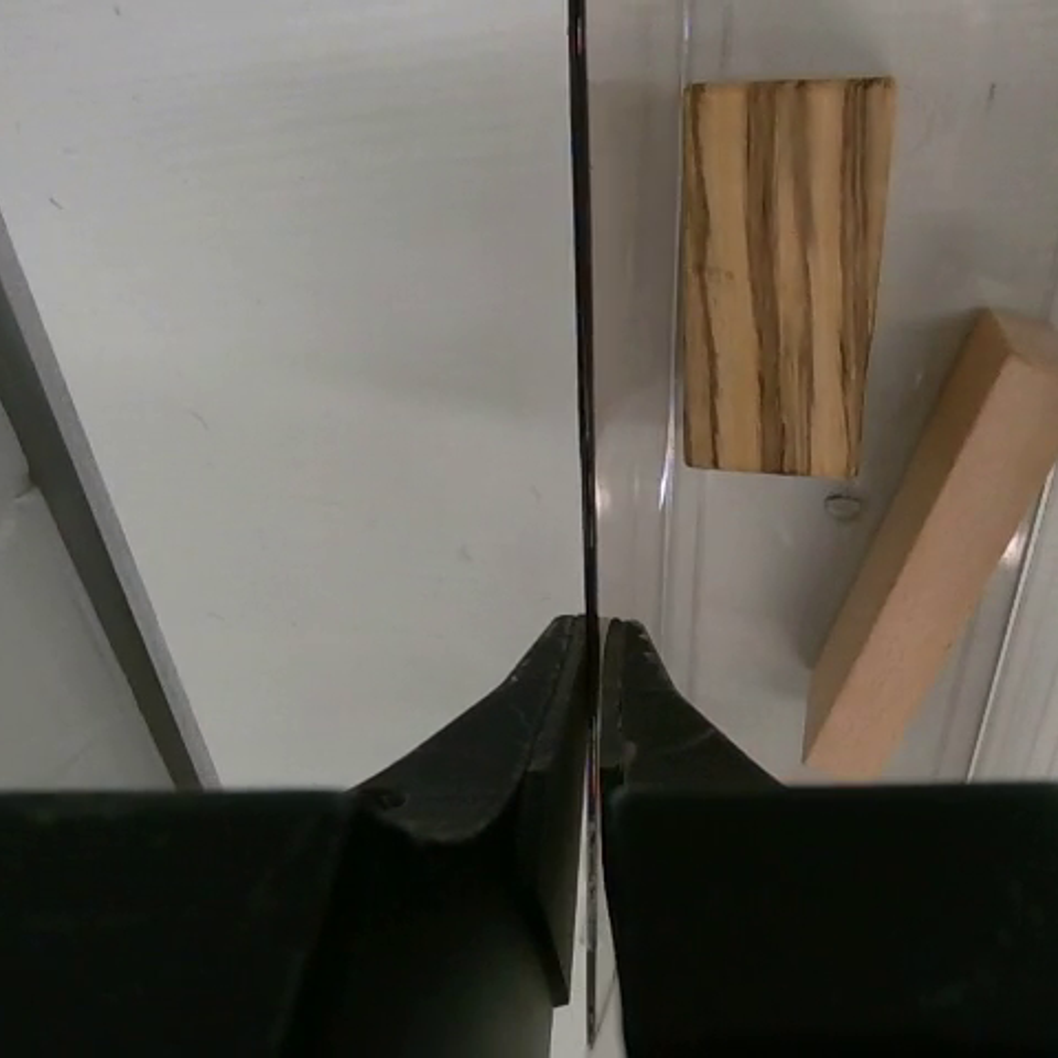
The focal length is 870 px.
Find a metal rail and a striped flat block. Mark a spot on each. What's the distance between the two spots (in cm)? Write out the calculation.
Metal rail: at (49, 463), depth ≈ 30.4 cm
Striped flat block: at (783, 276), depth ≈ 13.0 cm
Gap across the image ≈ 23.0 cm
Depth gap = 30.4 - 13.0 = 17.4 cm
Distance = sqrt(gap across the image^2 + depth gap^2) = sqrt(23.0^2 + 17.4^2) = 28.8 cm
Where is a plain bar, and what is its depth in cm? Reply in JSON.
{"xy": [942, 554], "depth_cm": 15.3}
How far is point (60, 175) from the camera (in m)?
0.191
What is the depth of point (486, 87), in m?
0.159
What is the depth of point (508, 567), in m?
0.210
